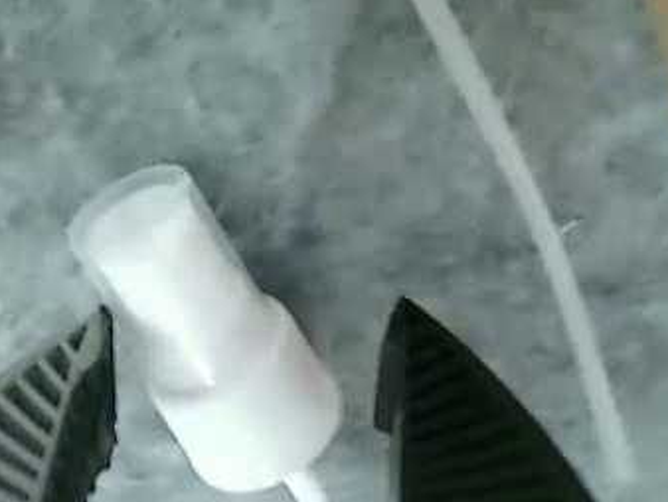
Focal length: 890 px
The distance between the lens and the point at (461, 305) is 13.3 cm.
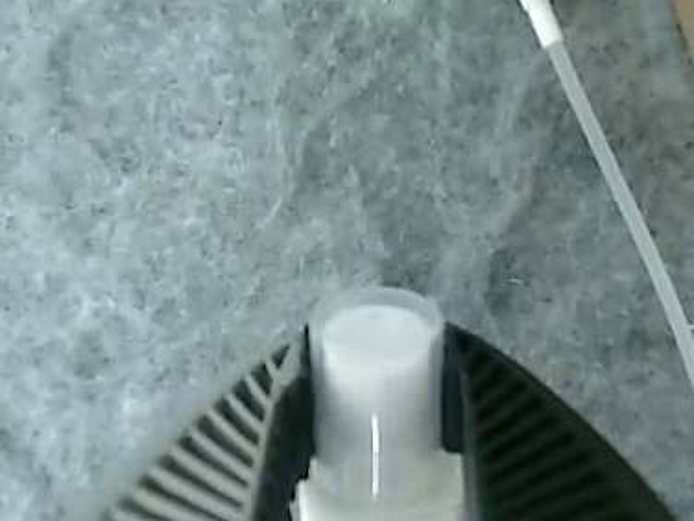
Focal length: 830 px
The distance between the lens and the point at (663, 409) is 15.4 cm.
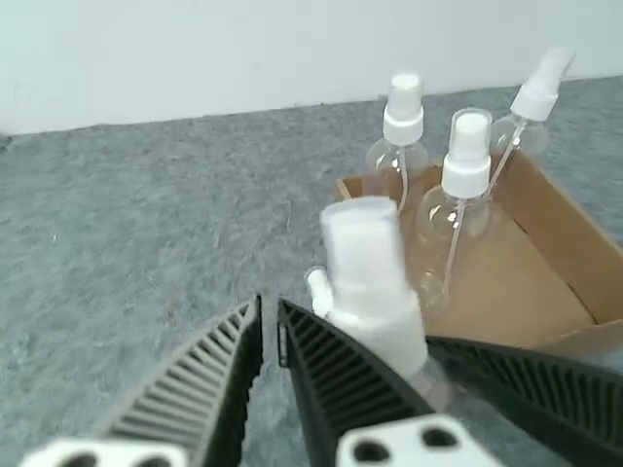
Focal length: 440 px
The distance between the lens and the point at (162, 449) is 7.1 cm.
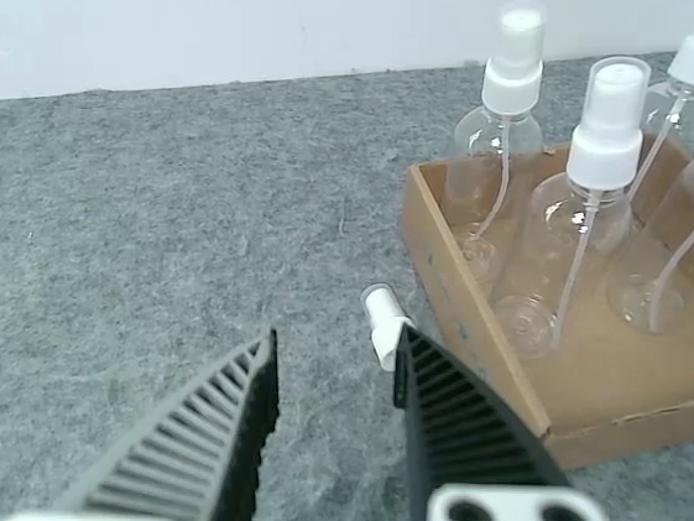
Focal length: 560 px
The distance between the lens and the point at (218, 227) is 37.8 cm.
